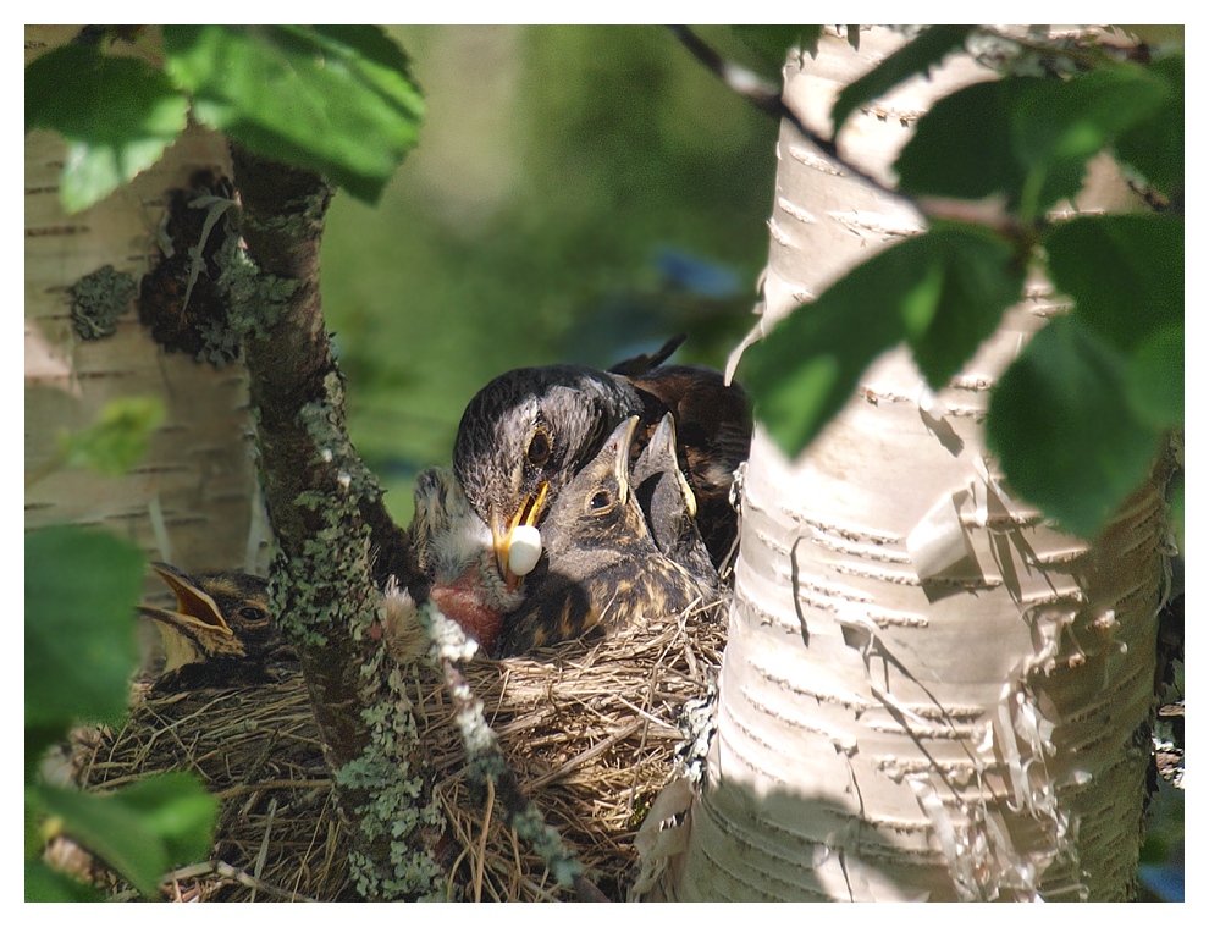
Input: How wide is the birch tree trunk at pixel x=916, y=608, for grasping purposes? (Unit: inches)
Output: 4.0 inches
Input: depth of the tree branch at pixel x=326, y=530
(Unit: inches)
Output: 16.5 inches
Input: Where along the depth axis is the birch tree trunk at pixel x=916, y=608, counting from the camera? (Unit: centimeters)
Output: 40.9 centimeters
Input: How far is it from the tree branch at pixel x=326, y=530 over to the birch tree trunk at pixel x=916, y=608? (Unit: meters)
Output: 0.141 meters
